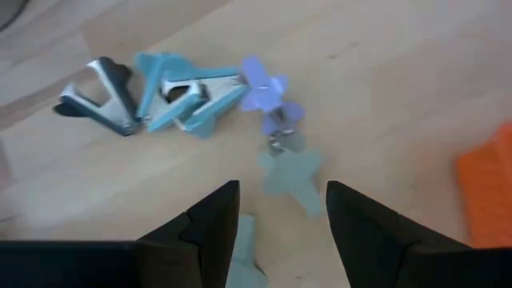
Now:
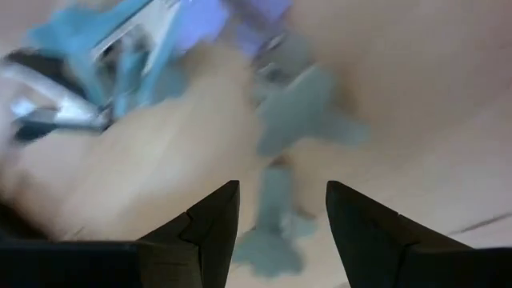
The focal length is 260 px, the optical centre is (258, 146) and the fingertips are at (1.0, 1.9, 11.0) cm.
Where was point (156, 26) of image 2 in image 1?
[218, 91]
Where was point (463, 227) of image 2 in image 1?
out of view
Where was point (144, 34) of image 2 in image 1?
[207, 90]
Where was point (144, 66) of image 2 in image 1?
[199, 108]
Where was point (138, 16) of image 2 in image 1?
[210, 80]
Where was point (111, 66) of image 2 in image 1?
[170, 97]
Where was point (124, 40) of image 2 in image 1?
[192, 87]
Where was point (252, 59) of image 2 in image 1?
[267, 136]
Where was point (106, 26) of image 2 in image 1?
[187, 74]
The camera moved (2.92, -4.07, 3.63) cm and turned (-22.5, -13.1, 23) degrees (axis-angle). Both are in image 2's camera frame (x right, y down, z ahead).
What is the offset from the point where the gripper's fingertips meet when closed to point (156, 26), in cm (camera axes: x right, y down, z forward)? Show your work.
Match in image 1: (218, 91)
Lens distortion: small
Corrected for the turn = (218, 91) rotated by (22.5, 13.1, -23) degrees = (232, -15)
Shift in x = 232 - 156 = 76 px
Pixels from centre = 232 - 258 = -26 px
Depth = (focal length · move right - pixels from centre · move ahead) / shift = (260 · 2.92 - (-26) · 3.63) / 76 = (759.2 - (-94.38)) / 76 = 853.58 / 76 = 11.2 cm
Right of the camera = (x - centre x) · depth / focal length = (156 - 258) · 11.2 / 260 = -4.4 cm
Down from the camera = (y - centre y) · depth / focal length = (26 - 146) · 11.2 / 260 = -5.2 cm
From the fingertips = (right, down, depth) - fingertips = (-4.4, -5.2, 11.2) - (1.0, 1.9, 11.0) = (-5.4, -7.1, 0.2) cm
Between the fingers? no
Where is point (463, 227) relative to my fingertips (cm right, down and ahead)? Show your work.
Match in image 1: out of view, so can't triangulate
Depth ≈ 13.0 cm
Right of the camera ≈ 10.4 cm
Down from the camera ≈ 4.1 cm
From the fingertips = (right, down, depth) - fingertips = (10.4, 4.1, 13.0) - (1.0, 1.9, 11.0) = (9.4, 2.2, 2.0) cm
Between the fingers? no
